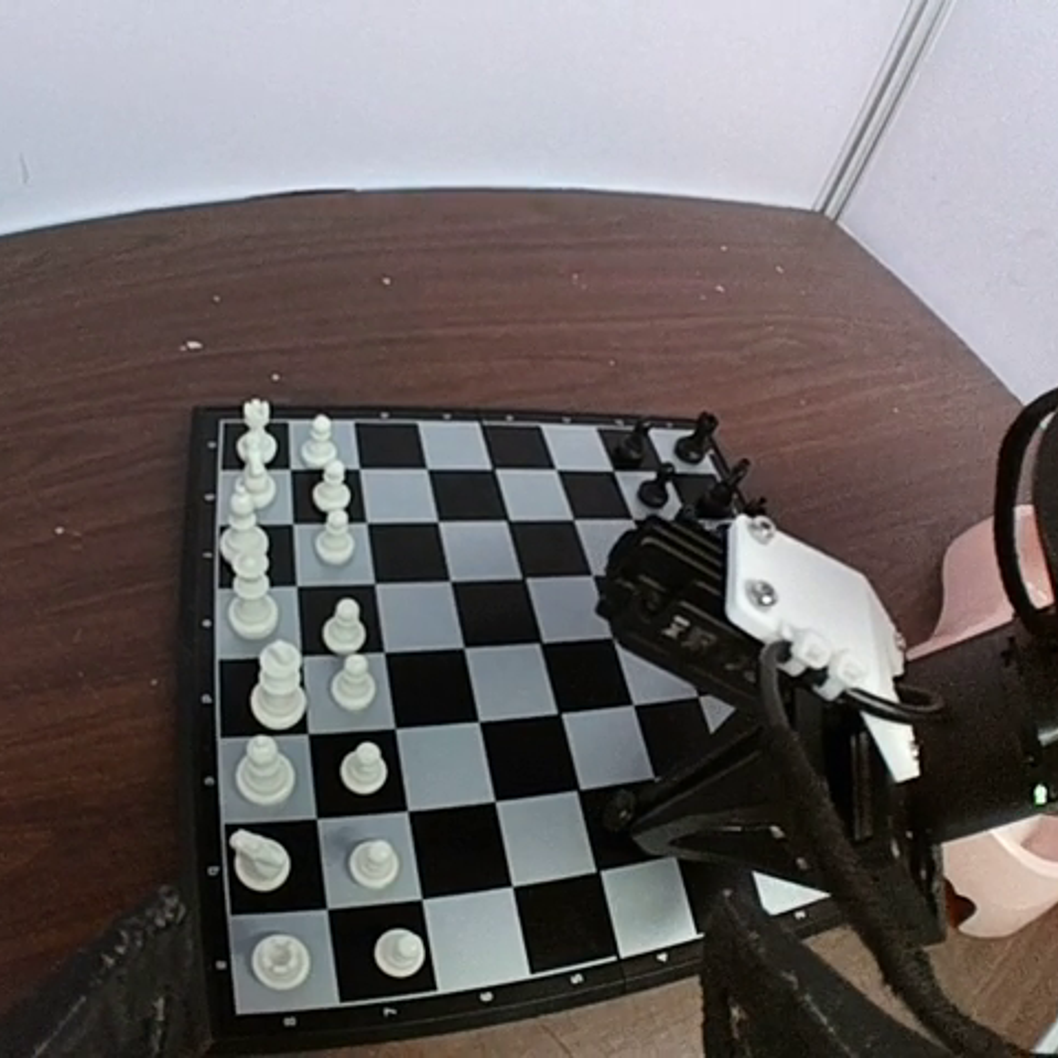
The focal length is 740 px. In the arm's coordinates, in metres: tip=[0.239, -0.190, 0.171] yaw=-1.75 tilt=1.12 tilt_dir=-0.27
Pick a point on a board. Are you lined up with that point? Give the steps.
Board: pixel (512, 715)
Going straight down, the gripper lands at: (360, 1003)
Error right in the image ~ 0.052 m
Error up in the image ~ 0.108 m
Image right, in the arm's axes = (cos(yaw), sin(yaw)) = (cos(-1.75), sin(-1.75)) = (-0.178, -0.984)
Image up, in the arm's axes = (-sin(yaw), cos(yaw)) = (0.984, -0.178)
Move = error right * image right + error up * image up = 0.052 * (-0.178, -0.984) + 0.108 * (0.984, -0.178) = (0.097, -0.070) m
Target = tip + move = (0.239, -0.190) + (0.097, -0.070) = (0.336, -0.260) m
Distance to move = sqrt(0.097**2 + (-0.070)**2) = 0.120 m
Lined up (within 0.02 m)? 0.120 >= 0.02, so no
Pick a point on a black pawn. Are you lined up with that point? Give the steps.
Black pawn: pixel (693, 446)
Going straight down, the gripper lands at: (360, 1003)
Error right in the image ~ 0.158 m
Error up in the image ~ 0.270 m
Image right, in the arm's axes = (cos(yaw), sin(yaw)) = (cos(-1.75), sin(-1.75)) = (-0.178, -0.984)
Image up, in the arm's axes = (-sin(yaw), cos(yaw)) = (0.984, -0.178)
Move = error right * image right + error up * image up = 0.158 * (-0.178, -0.984) + 0.270 * (0.984, -0.178) = (0.238, -0.204) m
Target = tip + move = (0.239, -0.190) + (0.238, -0.204) = (0.477, -0.394) m
Distance to move = sqrt(0.238**2 + (-0.204)**2) = 0.313 m
Lined up (within 0.02 m)? 0.313 >= 0.02, so no
